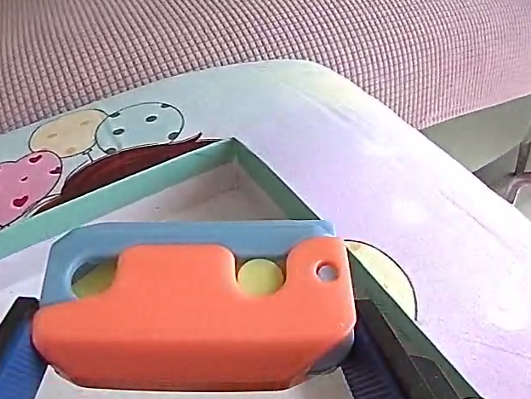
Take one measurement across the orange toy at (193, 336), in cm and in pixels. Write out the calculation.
Real size: about 3.2 cm
Endpoints: (190, 244), (196, 390)
Size in the image = sqrt((196 - 190)^2 + (390 - 244)^2) = 146 px
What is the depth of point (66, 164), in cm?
31.3
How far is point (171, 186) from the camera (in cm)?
24.7
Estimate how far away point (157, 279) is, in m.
0.111
